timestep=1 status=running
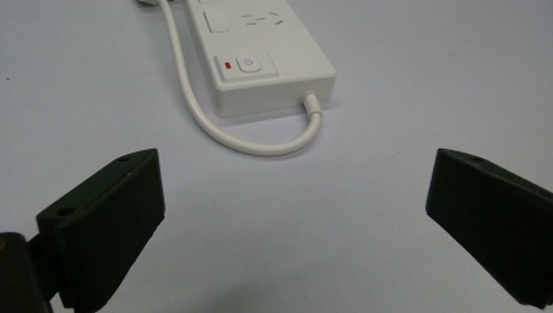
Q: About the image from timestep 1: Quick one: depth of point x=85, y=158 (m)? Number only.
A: 0.159
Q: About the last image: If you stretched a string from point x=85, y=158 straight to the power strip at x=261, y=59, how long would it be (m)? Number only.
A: 0.124
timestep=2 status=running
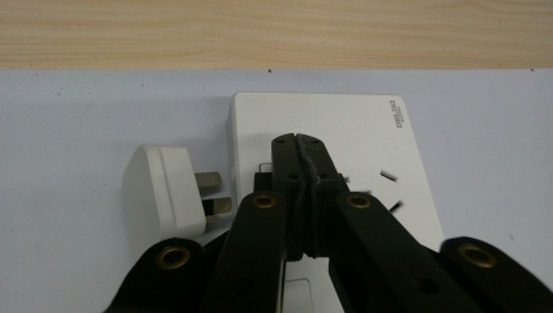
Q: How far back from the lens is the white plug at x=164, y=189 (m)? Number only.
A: 0.091
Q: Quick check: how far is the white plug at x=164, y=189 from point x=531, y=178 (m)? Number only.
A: 0.212
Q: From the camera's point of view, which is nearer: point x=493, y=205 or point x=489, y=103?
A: point x=493, y=205
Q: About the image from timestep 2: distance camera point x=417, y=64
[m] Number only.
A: 0.220
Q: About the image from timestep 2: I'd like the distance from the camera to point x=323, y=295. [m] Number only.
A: 0.101
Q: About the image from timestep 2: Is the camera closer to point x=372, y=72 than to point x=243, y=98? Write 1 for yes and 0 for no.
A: 0
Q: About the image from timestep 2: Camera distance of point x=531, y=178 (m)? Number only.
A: 0.174
